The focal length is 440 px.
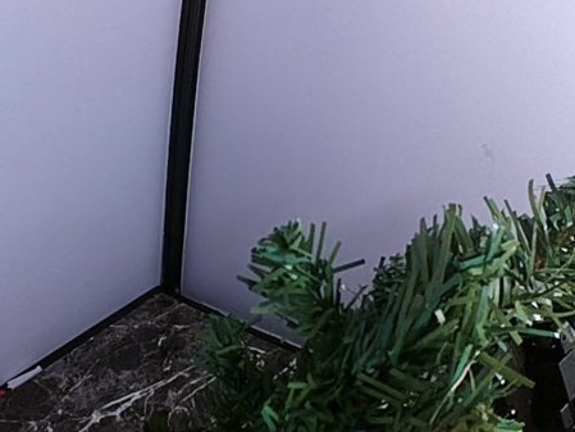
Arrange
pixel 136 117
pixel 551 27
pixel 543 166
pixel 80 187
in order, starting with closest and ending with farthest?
pixel 551 27 < pixel 543 166 < pixel 80 187 < pixel 136 117

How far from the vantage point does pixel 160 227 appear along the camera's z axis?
81.8 cm

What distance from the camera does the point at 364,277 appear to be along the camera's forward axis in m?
0.71

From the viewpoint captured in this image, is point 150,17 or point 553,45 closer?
point 553,45

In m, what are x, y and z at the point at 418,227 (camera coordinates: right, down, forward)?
(0.197, 0.015, 0.646)

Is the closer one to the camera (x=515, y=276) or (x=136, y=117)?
(x=515, y=276)

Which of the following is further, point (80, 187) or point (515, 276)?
point (80, 187)

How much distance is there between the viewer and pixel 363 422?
0.11m

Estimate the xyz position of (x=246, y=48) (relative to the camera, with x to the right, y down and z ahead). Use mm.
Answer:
(-62, -274, 681)

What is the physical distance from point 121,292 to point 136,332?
107mm

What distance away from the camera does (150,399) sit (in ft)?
1.83

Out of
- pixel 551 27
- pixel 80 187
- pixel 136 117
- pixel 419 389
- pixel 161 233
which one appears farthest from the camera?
pixel 161 233

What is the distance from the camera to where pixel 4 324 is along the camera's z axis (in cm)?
51.7

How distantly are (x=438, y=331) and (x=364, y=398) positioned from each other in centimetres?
2.9

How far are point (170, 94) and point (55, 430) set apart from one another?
566 millimetres

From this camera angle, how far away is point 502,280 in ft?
0.36

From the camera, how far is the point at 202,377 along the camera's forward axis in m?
0.62

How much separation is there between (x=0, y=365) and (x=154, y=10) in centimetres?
59.5

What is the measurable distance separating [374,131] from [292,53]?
0.571ft

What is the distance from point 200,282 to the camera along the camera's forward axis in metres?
0.87

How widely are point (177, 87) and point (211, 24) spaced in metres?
0.13

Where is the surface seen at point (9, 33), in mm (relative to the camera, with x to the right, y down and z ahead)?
(-319, -223, 415)

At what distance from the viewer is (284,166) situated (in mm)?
713
